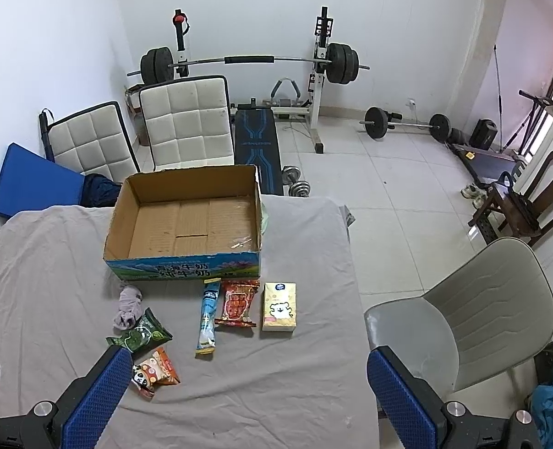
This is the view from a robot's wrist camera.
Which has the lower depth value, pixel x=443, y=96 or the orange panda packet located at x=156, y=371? the orange panda packet located at x=156, y=371
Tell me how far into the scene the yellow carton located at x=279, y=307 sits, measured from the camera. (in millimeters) 563 mm
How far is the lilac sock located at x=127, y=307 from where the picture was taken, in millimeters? 530 mm
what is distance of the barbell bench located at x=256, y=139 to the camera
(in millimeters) 1921 mm
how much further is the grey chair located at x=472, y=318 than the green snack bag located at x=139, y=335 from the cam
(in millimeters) 278 mm
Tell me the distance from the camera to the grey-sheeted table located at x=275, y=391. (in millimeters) 477 mm
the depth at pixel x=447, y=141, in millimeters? 2540 mm
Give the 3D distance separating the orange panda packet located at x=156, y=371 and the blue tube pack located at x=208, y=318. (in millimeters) 158 mm
